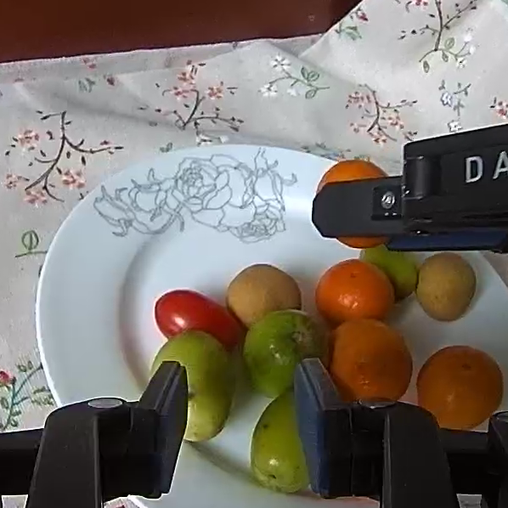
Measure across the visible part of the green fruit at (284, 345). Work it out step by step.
True size ≈ 2.8 cm
Edges: (248, 375), (316, 320)
Size in pixels = √((316 − 248)² + (375 − 320)²) = 87 px
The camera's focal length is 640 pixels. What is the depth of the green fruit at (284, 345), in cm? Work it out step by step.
Depth = focal length × true size / size in pixels = 640 × 2.8 / 87 = 20.6 cm
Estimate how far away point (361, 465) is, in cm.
10.7
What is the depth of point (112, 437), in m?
0.11
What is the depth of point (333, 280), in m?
0.24
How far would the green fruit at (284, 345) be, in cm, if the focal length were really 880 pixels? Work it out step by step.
Depth = focal length × true size / size in pixels = 880 × 2.8 / 87 = 28.3 cm
